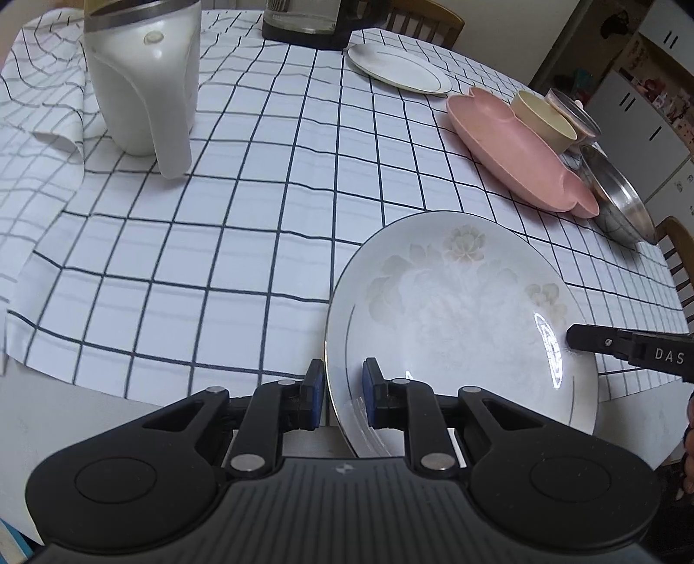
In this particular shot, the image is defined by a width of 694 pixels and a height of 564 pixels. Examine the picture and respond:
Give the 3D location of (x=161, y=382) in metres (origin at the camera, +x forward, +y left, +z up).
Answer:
(0.155, 0.101, -0.052)

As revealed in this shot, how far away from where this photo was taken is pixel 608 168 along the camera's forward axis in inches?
14.99

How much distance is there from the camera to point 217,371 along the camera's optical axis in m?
0.167

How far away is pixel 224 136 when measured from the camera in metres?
0.252

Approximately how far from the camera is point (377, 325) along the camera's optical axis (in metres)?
0.179

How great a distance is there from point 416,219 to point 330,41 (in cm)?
36.7

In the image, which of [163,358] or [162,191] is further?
[162,191]

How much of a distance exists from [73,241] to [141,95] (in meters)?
0.116

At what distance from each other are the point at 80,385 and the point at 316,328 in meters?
0.153

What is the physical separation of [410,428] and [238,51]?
0.476 m

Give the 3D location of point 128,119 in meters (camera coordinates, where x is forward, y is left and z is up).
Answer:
(0.179, 0.161, 0.127)

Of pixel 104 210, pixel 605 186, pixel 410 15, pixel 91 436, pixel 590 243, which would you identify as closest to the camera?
pixel 91 436

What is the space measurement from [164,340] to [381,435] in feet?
0.430

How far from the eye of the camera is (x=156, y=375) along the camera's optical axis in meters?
0.156

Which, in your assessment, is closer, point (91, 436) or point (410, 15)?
point (91, 436)

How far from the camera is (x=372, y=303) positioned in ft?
0.592

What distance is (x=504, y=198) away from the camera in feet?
0.995

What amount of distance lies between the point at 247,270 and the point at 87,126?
0.261 metres

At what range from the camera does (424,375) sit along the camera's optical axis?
0.593ft

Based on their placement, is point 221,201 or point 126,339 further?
point 221,201

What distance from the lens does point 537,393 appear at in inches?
7.35

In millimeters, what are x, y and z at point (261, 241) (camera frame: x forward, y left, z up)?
(211, 55, 32)

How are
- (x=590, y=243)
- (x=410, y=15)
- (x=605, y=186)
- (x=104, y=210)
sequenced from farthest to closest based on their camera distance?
1. (x=410, y=15)
2. (x=605, y=186)
3. (x=590, y=243)
4. (x=104, y=210)
